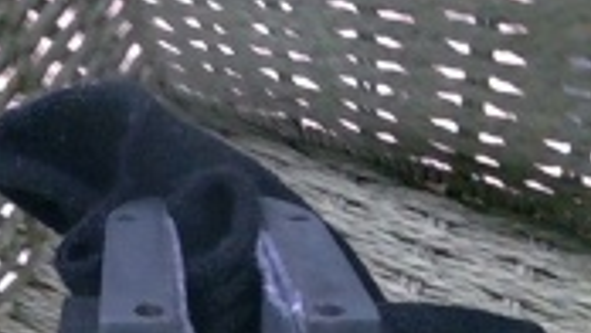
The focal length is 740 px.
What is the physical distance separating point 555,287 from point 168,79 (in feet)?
0.45

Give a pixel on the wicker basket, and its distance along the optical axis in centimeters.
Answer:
(511, 11), 17.0 centimeters

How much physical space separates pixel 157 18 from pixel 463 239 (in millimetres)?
112

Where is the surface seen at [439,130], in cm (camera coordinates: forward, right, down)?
(21.5, 3.8, -0.9)

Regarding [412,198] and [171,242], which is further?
[412,198]

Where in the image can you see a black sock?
(137, 154)

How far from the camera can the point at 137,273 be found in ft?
0.27

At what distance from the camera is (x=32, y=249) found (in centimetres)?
22.3

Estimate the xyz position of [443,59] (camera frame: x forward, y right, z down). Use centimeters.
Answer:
(19.2, 3.4, -2.6)

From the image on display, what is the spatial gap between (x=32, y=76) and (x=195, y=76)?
6.4 centimetres

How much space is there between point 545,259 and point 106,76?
0.449ft

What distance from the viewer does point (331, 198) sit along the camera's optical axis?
231 mm

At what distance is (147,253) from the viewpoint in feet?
0.29

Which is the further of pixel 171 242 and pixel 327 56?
pixel 327 56

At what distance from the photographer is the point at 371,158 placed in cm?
23.7

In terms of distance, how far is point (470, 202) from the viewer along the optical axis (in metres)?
0.23

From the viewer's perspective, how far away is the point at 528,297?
209 millimetres

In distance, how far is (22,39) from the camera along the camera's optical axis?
18.9 cm
